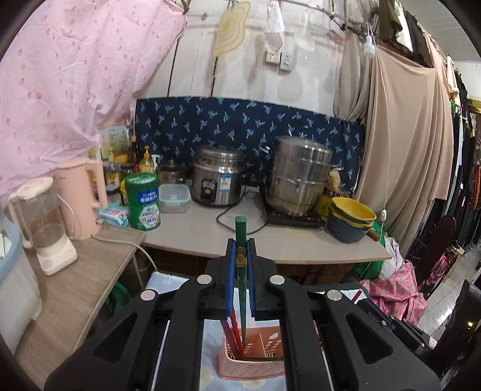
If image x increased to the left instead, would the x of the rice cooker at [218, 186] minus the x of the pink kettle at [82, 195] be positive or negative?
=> Negative.
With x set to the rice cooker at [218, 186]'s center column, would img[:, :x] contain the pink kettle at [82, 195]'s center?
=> Yes.
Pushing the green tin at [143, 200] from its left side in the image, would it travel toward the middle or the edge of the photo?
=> The middle.
